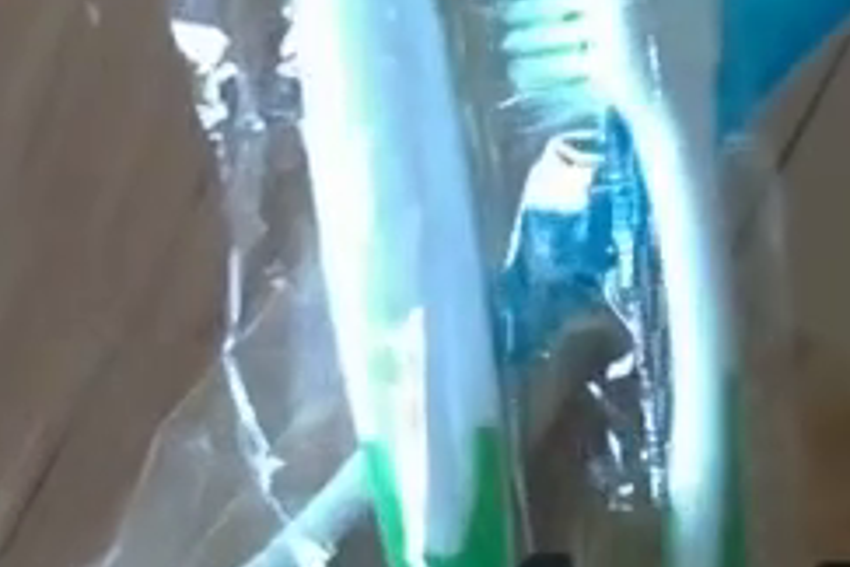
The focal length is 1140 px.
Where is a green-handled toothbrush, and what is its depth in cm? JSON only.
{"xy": [386, 145], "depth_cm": 9.5}
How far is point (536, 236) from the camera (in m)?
0.10
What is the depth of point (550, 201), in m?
0.10
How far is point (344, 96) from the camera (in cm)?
9.5
